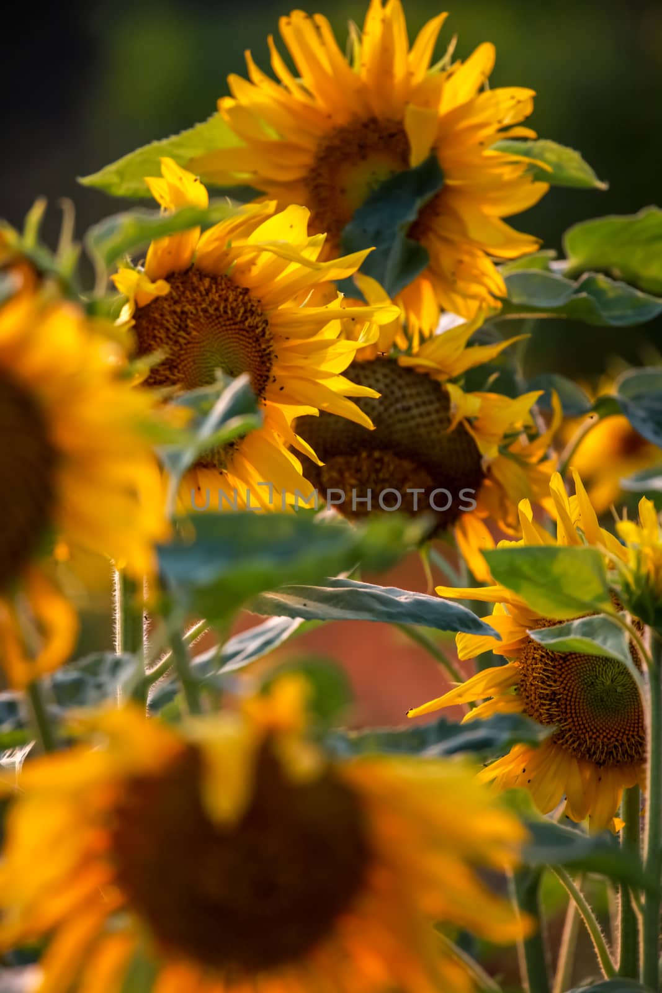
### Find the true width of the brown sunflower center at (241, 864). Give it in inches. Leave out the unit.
4.4

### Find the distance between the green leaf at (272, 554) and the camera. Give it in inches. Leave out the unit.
33.3

